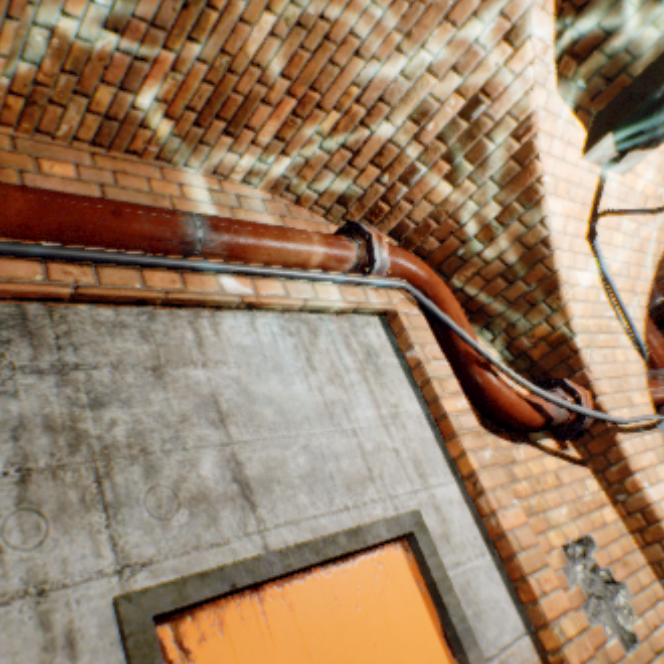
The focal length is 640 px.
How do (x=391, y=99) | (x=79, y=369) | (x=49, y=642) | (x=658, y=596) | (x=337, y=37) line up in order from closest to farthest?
(x=49, y=642) < (x=79, y=369) < (x=337, y=37) < (x=391, y=99) < (x=658, y=596)

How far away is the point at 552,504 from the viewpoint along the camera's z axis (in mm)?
3359

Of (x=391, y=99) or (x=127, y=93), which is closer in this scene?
(x=127, y=93)

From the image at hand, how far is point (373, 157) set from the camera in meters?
3.32

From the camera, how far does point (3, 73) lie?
2.38 m

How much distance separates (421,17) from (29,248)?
1.86m

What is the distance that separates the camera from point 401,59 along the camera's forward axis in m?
2.90

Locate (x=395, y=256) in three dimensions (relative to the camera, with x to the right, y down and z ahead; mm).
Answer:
(352, -412, 3464)

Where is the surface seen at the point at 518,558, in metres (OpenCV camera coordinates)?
(0.80, 0.96, 2.70)

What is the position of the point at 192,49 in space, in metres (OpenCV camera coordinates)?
(-0.55, -1.13, 2.59)

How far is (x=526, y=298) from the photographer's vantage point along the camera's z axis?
3.69m

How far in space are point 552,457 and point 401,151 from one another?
190 cm

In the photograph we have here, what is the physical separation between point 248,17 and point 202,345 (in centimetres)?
130

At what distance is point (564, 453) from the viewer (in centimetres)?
371

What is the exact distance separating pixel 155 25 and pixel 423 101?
1.27m

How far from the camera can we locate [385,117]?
10.3 feet

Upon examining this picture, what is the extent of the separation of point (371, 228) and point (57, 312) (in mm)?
1677

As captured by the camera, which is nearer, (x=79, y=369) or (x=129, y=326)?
(x=79, y=369)

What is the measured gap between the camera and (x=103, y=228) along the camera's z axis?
7.84 feet

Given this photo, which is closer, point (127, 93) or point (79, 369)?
point (79, 369)

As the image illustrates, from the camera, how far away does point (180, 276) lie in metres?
2.48

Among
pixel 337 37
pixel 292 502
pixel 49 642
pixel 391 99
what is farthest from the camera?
pixel 391 99

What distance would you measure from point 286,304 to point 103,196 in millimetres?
877
